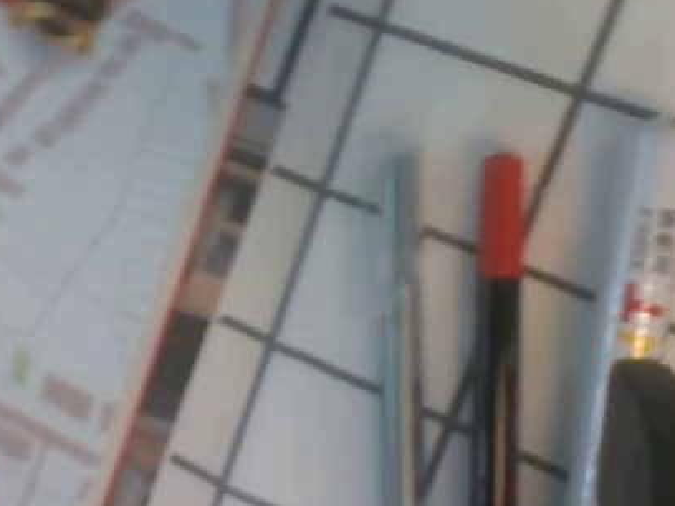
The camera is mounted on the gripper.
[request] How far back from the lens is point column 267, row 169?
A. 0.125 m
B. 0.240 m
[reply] B
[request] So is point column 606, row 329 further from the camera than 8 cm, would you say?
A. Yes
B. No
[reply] A
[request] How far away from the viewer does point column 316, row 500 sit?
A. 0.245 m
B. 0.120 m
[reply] A
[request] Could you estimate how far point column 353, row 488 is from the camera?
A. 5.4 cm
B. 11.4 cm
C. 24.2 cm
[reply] C
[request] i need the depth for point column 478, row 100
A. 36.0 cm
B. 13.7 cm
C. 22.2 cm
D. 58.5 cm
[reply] C
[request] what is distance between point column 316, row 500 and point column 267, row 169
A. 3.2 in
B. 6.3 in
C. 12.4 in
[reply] A
